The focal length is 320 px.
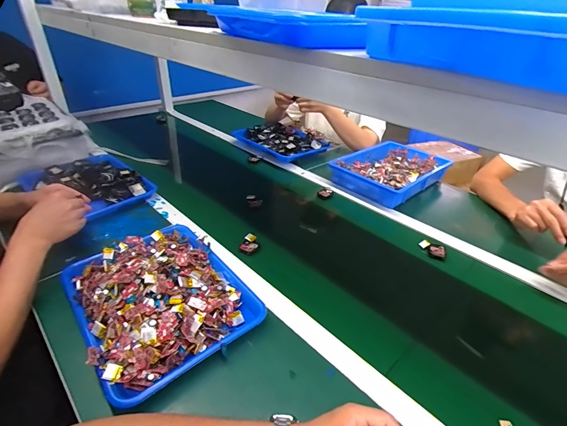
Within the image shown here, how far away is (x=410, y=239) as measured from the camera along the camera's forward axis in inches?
30.18

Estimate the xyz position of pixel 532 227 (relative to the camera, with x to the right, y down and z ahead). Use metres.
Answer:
(0.564, 0.032, 0.715)

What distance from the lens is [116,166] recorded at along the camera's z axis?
101.1 centimetres

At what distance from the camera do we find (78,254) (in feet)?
2.22

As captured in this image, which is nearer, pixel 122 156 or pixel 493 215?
pixel 493 215

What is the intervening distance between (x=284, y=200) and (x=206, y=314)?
848 mm

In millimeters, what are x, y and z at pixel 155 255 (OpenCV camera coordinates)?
(-229, 76, 576)

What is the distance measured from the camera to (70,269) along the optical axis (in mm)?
606

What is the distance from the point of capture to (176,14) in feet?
1.91

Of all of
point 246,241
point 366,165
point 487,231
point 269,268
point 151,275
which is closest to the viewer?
point 151,275

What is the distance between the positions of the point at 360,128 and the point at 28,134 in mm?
989

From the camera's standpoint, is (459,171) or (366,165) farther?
(459,171)

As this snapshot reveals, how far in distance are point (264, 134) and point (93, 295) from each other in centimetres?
82.0

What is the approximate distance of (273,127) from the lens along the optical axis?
1.23 meters

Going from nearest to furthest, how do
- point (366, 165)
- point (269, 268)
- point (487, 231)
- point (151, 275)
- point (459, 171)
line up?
point (151, 275), point (269, 268), point (487, 231), point (366, 165), point (459, 171)

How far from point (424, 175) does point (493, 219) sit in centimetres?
21.3

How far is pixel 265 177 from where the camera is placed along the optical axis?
1.18m

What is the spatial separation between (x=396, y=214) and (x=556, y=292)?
0.36 meters

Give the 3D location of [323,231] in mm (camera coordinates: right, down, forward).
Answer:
(173, 78, 1378)

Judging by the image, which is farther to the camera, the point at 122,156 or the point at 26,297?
the point at 122,156

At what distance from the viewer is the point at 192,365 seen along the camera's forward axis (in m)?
0.46

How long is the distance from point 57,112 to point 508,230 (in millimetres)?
1380

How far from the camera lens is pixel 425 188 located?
0.95m
